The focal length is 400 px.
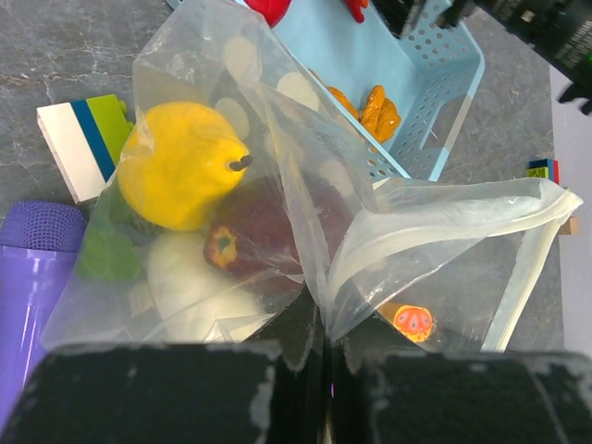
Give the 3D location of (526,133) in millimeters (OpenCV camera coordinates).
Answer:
(397, -152, 650)

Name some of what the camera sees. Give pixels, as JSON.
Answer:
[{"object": "part-filled zip-top bag", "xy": [307, 185]}]

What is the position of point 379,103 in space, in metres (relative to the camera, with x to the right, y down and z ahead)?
(0.092, -0.130, 0.429)

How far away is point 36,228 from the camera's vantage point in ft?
0.835

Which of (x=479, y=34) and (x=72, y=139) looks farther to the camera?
(x=479, y=34)

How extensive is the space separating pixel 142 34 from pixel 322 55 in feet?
0.581

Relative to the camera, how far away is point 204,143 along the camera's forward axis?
7.95 inches

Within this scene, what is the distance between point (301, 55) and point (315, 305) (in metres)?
0.360

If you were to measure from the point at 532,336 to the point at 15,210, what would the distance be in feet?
2.295

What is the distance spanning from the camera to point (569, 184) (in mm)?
701

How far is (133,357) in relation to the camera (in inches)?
1.38

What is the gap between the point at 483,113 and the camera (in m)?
0.581

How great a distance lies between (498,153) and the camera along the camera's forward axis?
0.599 m

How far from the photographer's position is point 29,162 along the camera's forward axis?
0.954 feet

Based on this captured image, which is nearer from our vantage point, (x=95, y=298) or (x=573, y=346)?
(x=95, y=298)

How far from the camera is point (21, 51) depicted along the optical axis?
0.292 meters

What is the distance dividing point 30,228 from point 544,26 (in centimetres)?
35.7

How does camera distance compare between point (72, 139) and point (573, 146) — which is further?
point (573, 146)
